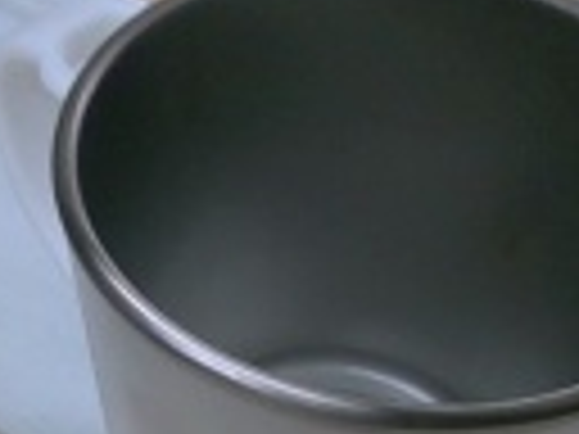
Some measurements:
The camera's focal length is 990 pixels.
3D dist the spot at pixel 165,110 to the mug at 391,318 ... 6.5 centimeters
foreground pick, the spot at pixel 165,110 vs the mug at 391,318 ... the spot at pixel 165,110
nearer of the spot at pixel 187,241 and the spot at pixel 115,74 ... the spot at pixel 115,74
